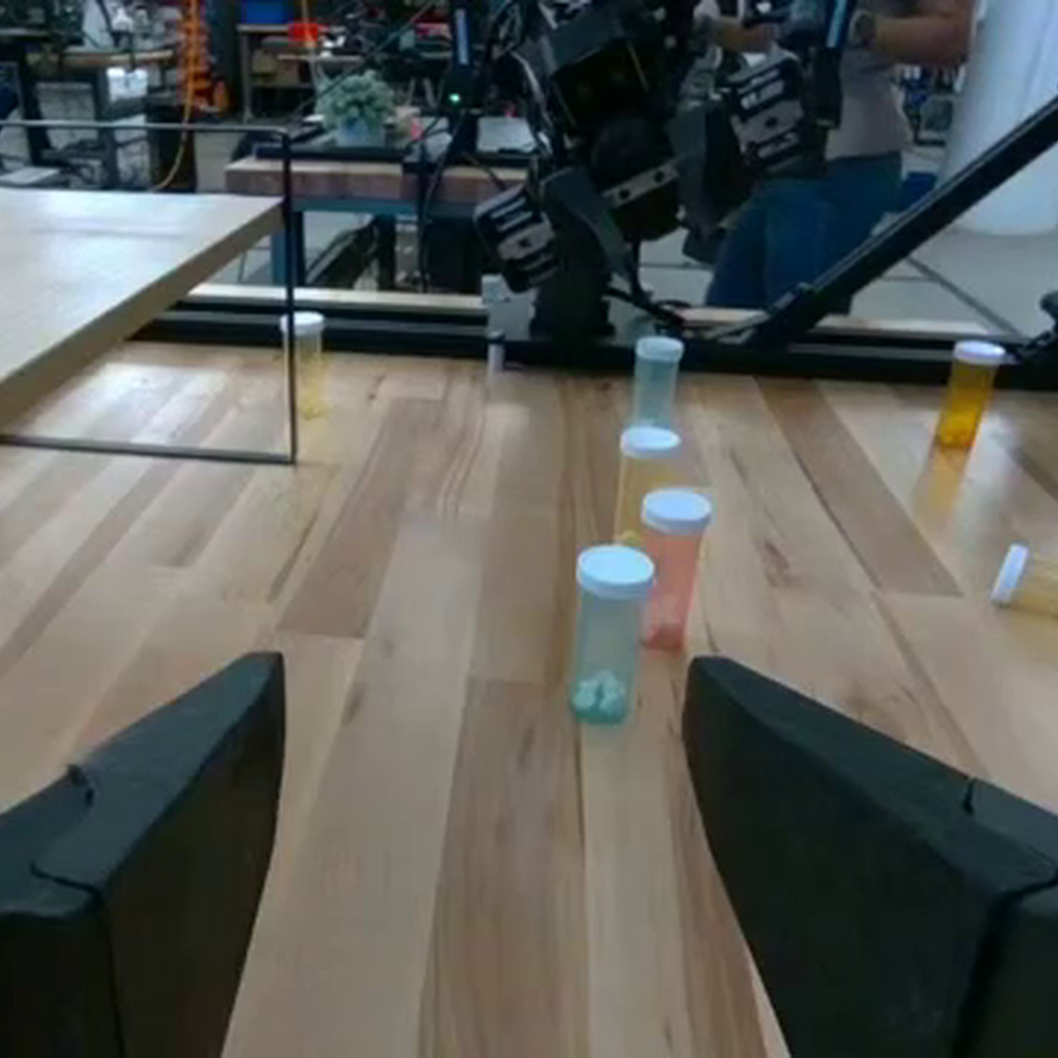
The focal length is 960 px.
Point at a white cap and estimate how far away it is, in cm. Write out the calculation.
Location: (609, 568)
Edges: (577, 571), (653, 571)
Span in the image = 653 - 577 = 76 px
Real span ≈ 2.6 cm
Distance = focal length · real span / span in the image = 960 · 2.6 / 76 = 32.8 cm
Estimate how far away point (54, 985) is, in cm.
4.9
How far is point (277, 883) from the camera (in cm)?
29.1
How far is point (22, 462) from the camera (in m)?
0.547
